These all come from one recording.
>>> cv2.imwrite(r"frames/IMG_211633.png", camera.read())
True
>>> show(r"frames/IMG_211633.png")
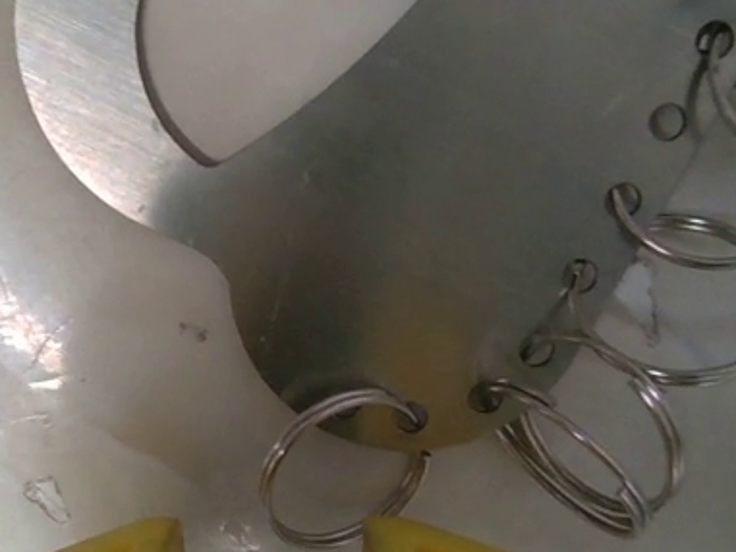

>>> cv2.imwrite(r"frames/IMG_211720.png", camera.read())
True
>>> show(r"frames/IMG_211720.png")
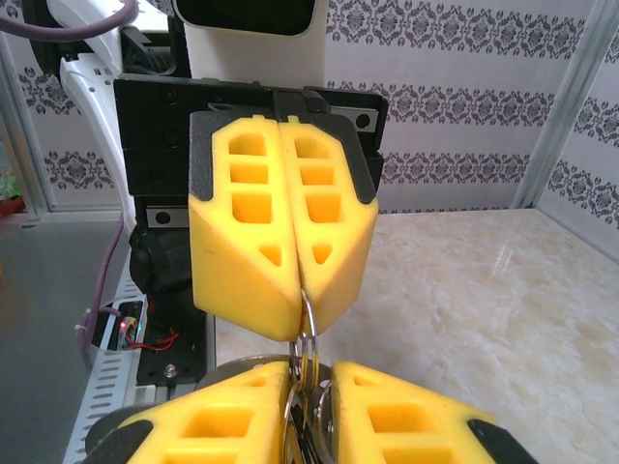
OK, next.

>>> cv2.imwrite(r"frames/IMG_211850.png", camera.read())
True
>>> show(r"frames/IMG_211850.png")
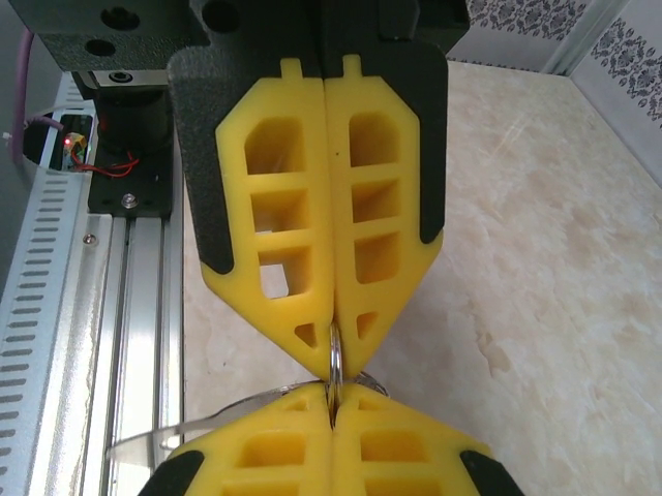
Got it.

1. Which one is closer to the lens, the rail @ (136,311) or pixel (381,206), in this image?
pixel (381,206)
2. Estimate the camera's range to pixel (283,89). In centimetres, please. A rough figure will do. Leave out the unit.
7
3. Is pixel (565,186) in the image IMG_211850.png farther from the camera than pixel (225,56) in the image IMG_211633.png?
yes
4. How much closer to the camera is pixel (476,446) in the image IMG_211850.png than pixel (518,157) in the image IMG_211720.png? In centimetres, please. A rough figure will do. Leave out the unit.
79
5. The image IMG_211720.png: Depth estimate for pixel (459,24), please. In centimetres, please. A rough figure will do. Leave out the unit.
67
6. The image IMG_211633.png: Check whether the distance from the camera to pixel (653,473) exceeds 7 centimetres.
yes
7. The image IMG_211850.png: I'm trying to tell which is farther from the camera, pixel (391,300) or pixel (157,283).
pixel (157,283)
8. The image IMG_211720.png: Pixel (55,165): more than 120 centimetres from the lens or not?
no
